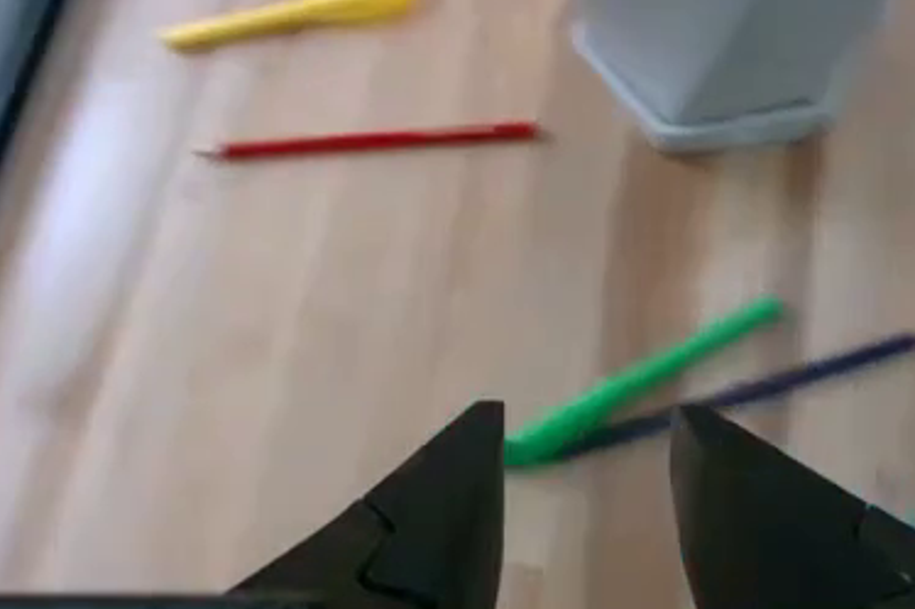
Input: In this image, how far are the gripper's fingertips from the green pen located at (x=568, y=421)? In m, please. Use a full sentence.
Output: The Euclidean distance from the gripper fingertips to the green pen located at (x=568, y=421) is 0.216 m.
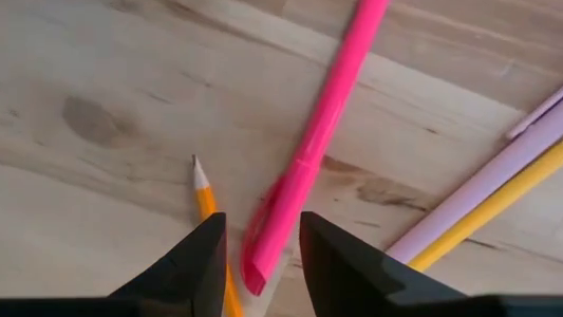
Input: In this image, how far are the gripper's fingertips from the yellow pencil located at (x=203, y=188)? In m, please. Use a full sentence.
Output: The Euclidean distance from the gripper fingertips to the yellow pencil located at (x=203, y=188) is 0.047 m.
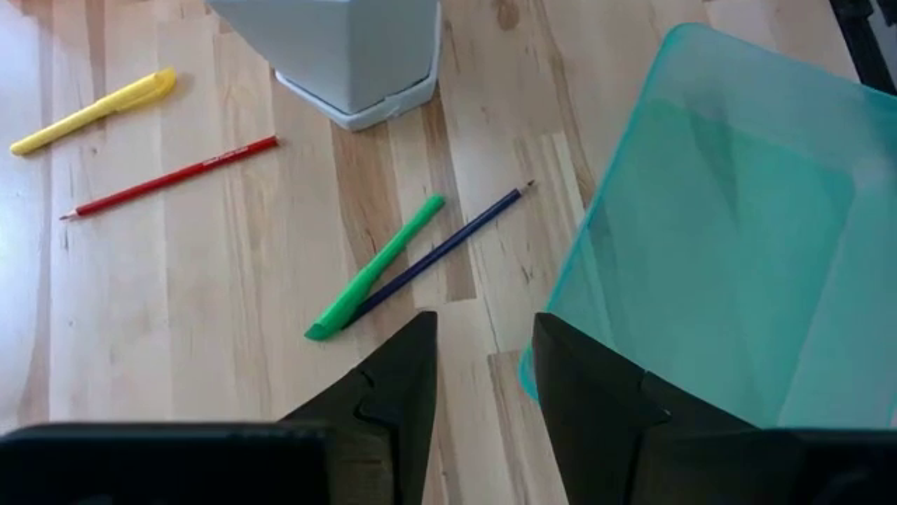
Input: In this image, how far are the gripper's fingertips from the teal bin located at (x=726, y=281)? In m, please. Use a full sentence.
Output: The Euclidean distance from the gripper fingertips to the teal bin located at (x=726, y=281) is 0.276 m.
